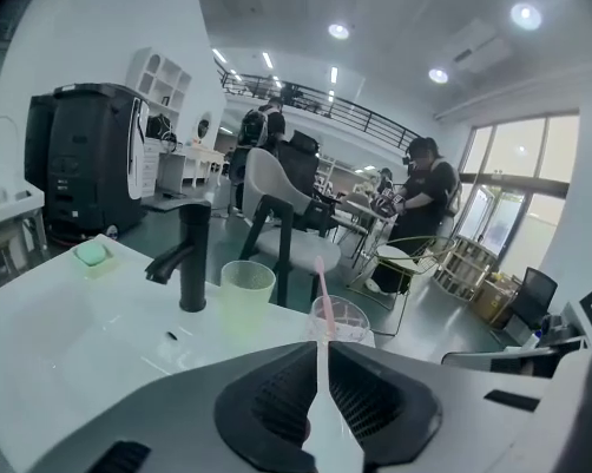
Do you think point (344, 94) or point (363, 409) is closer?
point (363, 409)

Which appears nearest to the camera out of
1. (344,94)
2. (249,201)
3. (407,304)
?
(249,201)

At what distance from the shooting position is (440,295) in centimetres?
189.8

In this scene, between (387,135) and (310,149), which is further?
(387,135)

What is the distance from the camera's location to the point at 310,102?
4836mm

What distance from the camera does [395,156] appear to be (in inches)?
198.70

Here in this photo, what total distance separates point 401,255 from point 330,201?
914 mm

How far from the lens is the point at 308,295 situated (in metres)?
1.17

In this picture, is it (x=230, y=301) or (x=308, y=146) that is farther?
(x=308, y=146)

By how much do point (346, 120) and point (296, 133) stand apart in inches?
178.21

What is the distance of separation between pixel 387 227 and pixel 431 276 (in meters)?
2.02

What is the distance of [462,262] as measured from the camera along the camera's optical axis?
1990 millimetres

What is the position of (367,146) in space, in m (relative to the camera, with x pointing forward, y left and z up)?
(5.058, -2.142, 2.853)

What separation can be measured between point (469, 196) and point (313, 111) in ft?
16.91

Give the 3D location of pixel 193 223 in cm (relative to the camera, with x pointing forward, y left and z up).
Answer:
(22.4, 13.4, 1.9)

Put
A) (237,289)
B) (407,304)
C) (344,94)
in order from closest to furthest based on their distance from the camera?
(237,289)
(407,304)
(344,94)

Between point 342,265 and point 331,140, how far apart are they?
469.3 centimetres

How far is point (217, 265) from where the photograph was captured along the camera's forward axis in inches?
47.64

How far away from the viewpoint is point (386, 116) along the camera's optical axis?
465.0 cm

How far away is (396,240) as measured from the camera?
1253 mm

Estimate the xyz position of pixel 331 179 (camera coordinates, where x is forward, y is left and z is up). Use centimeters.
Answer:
(544.6, -109.7, 179.4)

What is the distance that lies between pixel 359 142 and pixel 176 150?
4.85 m

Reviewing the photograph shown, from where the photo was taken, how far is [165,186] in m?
2.40
